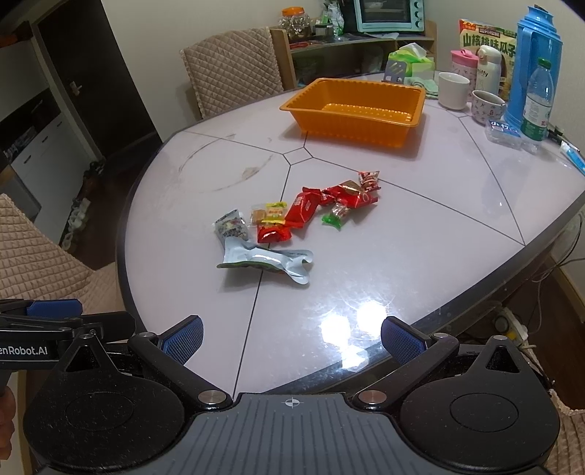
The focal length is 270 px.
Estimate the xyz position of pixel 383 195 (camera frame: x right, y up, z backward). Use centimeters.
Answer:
(14.2, 8.9, -40.4)

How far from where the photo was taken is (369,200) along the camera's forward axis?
379mm

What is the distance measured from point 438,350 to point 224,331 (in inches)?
11.09

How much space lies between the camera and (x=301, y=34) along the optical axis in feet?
3.507

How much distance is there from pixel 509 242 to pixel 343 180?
288 millimetres

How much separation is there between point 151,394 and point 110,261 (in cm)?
186.9

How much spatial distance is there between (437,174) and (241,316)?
389mm

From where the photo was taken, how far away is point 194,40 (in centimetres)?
107.4

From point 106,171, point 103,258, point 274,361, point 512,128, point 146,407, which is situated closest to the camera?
point 146,407

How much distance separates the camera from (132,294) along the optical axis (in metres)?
0.377

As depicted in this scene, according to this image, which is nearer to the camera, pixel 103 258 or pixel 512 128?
pixel 512 128

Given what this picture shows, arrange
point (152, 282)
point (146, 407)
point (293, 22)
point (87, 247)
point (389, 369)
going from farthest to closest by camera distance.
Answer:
point (87, 247), point (293, 22), point (152, 282), point (389, 369), point (146, 407)

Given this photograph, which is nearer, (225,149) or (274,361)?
(274,361)

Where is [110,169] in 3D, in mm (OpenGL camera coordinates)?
(-1988, 911, -2415)

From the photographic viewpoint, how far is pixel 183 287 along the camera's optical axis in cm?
36.6

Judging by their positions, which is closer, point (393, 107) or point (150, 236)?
point (150, 236)

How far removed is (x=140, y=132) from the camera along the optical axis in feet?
8.413

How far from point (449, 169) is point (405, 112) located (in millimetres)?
230

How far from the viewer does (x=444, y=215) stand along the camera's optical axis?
0.361 m

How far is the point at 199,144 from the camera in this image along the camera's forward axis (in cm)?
62.4

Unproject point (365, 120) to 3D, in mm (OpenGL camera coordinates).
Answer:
(133, 242, -448)

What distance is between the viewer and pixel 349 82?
22.43 inches

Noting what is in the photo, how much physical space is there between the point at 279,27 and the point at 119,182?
6.518 ft
